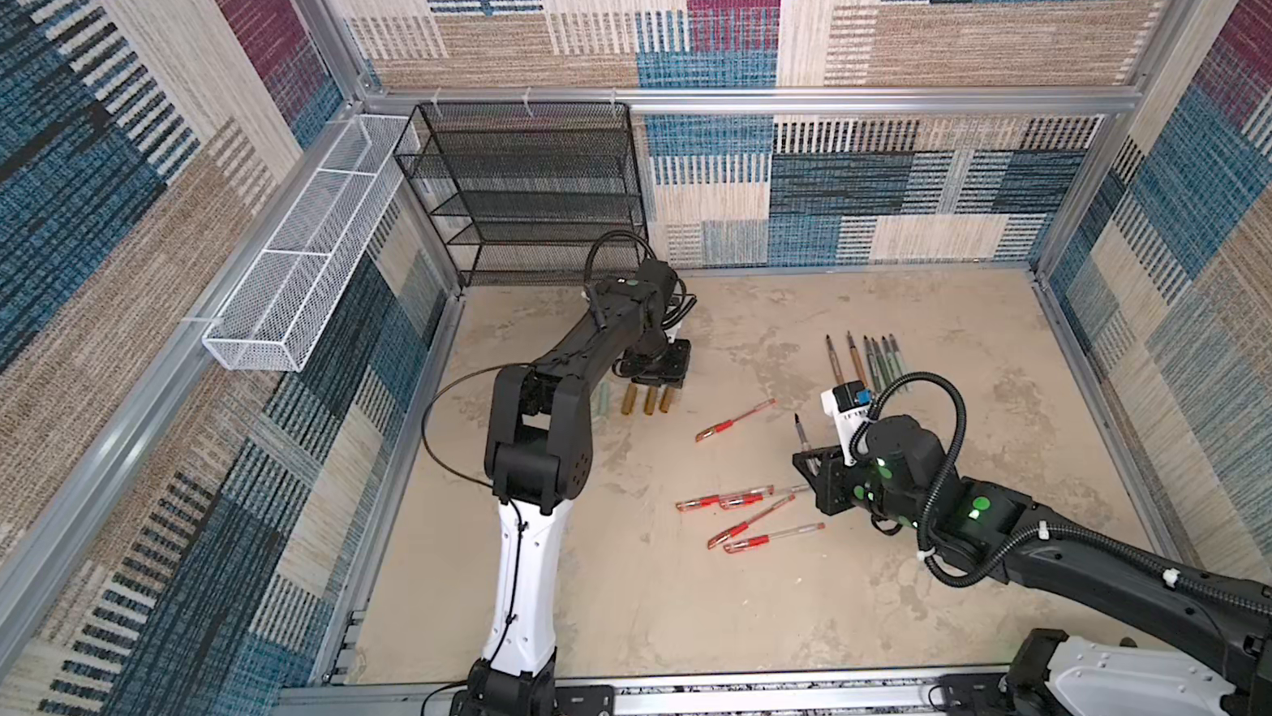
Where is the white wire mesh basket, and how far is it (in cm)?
(269, 317), 71.3 cm
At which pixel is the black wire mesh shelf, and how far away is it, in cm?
(555, 190), 111.4 cm
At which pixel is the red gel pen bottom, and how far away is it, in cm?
(748, 541), 88.7 cm
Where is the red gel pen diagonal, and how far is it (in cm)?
(738, 528), 90.2 cm
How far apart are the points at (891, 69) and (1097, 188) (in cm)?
44.9
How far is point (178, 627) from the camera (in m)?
0.639
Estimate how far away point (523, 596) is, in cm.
63.0
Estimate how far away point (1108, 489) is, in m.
0.940
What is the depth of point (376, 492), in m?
0.991
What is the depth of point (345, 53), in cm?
88.2
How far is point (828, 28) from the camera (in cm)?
88.9
